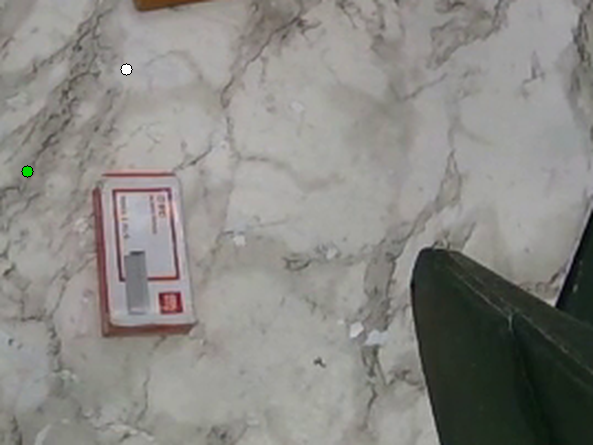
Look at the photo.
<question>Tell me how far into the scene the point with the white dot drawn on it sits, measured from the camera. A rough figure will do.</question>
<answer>about 0.42 m</answer>
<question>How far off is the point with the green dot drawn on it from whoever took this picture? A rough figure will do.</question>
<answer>about 0.38 m</answer>
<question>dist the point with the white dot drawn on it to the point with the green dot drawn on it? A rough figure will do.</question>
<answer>about 0.07 m</answer>
